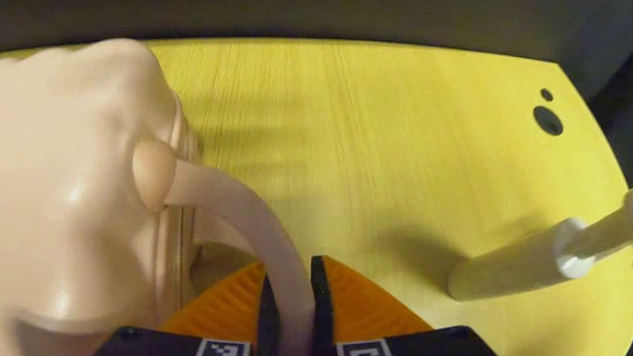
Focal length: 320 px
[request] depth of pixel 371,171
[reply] That's 10.9 in.
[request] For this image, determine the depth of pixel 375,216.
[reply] 10.1 in or so.
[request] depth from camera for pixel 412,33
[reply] 13.3 in from the camera.
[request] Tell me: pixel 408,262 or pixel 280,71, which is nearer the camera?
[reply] Pixel 408,262 is nearer.
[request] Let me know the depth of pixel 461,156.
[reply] Pixel 461,156 sits about 11.6 in away.
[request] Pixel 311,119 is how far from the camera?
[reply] Close to 11.4 in.
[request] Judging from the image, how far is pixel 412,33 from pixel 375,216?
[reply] I get 10.0 in.
